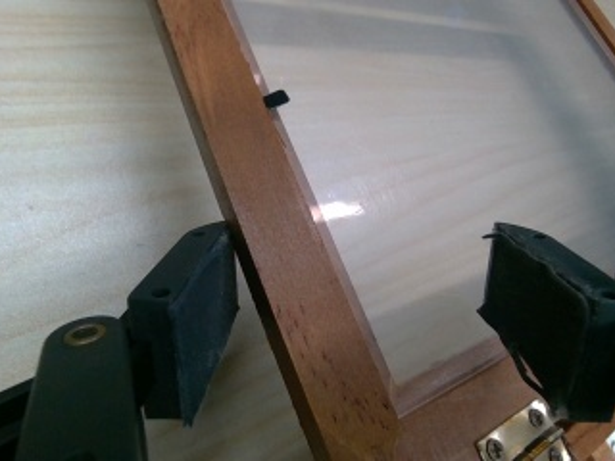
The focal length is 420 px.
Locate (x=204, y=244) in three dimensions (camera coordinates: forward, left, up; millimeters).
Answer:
(83, 20, -3)

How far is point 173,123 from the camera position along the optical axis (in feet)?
0.466

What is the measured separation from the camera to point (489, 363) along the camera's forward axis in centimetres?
8.4

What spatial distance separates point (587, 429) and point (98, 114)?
15.3cm

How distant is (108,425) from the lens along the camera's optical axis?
0.164 ft

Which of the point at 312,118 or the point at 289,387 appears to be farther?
the point at 312,118

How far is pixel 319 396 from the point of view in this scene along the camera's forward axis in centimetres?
7.3

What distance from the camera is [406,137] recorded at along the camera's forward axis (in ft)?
0.622

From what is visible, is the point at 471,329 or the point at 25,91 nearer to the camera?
the point at 25,91

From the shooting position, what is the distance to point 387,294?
151 mm

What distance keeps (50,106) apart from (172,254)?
80 millimetres

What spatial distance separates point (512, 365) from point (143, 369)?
0.235 ft

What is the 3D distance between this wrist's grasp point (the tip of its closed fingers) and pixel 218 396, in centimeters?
5.5

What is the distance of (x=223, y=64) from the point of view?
0.099 m

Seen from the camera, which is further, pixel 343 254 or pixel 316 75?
pixel 316 75

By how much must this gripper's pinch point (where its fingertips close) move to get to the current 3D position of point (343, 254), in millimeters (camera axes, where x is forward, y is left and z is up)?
(36, 3, -1)

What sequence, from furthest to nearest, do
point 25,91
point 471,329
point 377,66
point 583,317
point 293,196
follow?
point 377,66, point 471,329, point 25,91, point 293,196, point 583,317

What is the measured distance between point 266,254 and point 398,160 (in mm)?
115

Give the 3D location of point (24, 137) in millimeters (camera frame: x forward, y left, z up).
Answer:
(121, 80, 26)

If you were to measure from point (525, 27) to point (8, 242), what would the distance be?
13.10 inches

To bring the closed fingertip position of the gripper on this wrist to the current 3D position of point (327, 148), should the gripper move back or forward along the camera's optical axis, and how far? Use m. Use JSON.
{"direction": "forward", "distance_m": 0.054}

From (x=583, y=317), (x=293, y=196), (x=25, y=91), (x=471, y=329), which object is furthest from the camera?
(x=471, y=329)

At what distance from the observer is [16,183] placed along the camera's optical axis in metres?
0.115

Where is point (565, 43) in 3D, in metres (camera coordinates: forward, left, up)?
(0.312, -0.201, 0.146)

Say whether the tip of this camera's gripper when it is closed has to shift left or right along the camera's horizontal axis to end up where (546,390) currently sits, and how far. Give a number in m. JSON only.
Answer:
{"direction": "right", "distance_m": 0.029}

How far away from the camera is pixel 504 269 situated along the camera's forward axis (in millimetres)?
89

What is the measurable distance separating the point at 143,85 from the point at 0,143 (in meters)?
0.046
